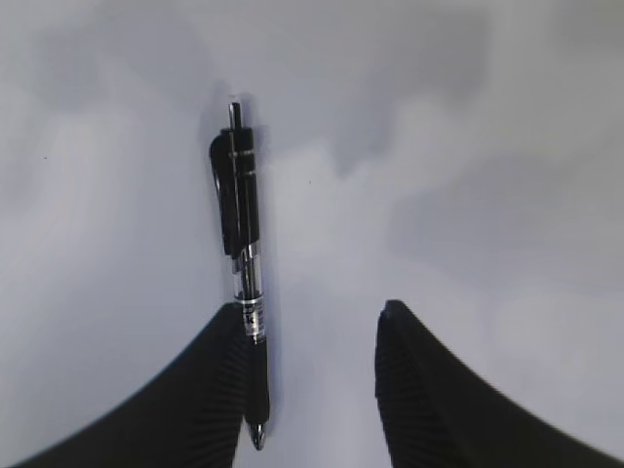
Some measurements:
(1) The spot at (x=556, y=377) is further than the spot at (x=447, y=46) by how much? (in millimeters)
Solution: It's 44 mm deeper.
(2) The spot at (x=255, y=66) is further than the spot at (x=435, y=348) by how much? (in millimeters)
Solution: It's 80 mm deeper.
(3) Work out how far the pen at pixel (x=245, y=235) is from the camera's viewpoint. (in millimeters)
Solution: Around 180 mm.
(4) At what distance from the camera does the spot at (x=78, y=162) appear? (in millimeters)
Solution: Depth: 176 mm.
